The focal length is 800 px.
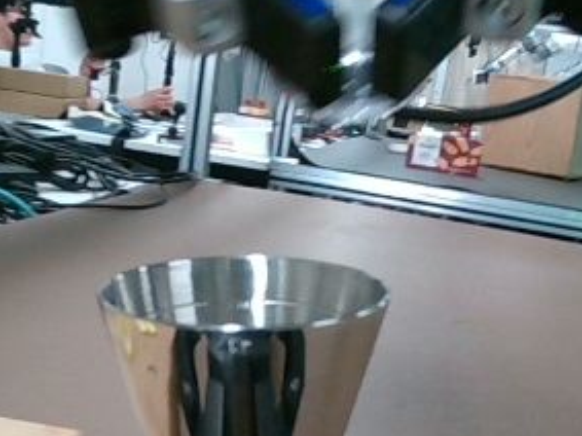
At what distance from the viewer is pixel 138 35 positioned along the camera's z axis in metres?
0.233

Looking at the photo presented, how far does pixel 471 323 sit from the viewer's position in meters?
0.677

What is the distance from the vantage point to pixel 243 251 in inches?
33.19

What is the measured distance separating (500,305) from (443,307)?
7.7 centimetres

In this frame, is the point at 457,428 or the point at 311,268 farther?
the point at 457,428

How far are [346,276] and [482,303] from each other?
0.651m

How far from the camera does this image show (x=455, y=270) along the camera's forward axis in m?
0.917

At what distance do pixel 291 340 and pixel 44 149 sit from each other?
1086 millimetres

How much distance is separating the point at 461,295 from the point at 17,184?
1.836 feet

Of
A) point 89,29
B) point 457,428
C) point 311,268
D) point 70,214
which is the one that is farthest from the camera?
point 70,214

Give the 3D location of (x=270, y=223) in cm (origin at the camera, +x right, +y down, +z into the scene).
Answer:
(-2.7, 0.8, 105.4)

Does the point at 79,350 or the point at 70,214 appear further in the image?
the point at 70,214

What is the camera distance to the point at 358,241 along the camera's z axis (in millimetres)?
1017

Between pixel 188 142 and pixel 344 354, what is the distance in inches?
51.54

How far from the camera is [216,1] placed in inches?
8.64

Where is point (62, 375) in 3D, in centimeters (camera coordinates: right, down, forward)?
(-12.8, 8.8, 44.1)

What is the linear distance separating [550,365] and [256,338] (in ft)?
1.746

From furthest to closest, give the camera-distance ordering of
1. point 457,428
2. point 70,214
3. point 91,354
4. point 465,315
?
point 70,214, point 465,315, point 91,354, point 457,428

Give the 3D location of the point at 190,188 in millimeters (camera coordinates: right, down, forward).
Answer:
(-159, -45, 1276)

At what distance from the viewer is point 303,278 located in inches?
5.72

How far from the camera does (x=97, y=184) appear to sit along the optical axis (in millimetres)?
1186

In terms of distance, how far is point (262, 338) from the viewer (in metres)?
0.107

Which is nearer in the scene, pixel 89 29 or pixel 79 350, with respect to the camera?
pixel 89 29
